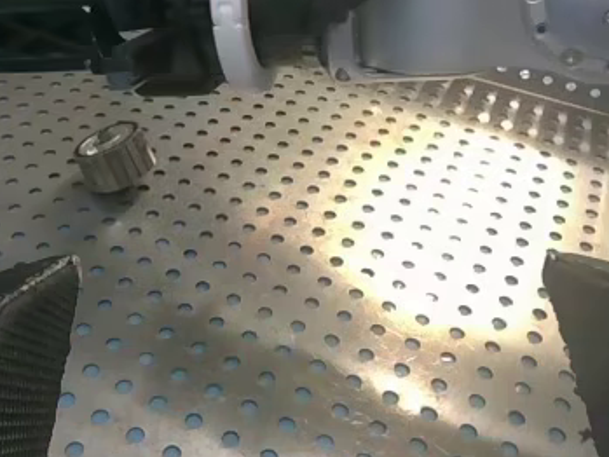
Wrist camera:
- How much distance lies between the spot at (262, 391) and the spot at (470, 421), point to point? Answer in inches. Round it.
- About 3in, straight-line.
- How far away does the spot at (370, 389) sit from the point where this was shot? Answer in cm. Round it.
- Looks like 27cm.
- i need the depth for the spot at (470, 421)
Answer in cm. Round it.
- The depth is 26cm.
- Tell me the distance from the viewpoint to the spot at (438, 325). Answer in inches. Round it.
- 12in.
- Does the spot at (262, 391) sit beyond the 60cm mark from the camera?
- no
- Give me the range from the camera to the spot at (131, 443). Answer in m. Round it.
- About 0.24m from the camera.
